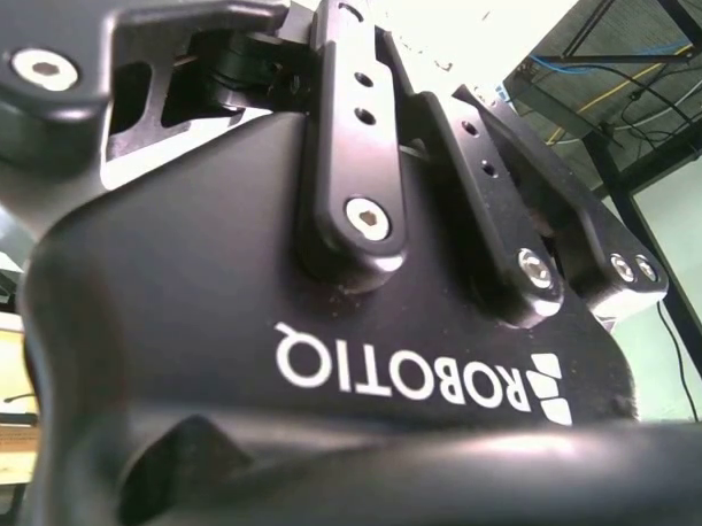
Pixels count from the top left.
the point at (x=263, y=152) distance to camera	84 mm
the point at (x=361, y=236) distance to camera	70 mm
the point at (x=427, y=14) distance to camera	274 mm
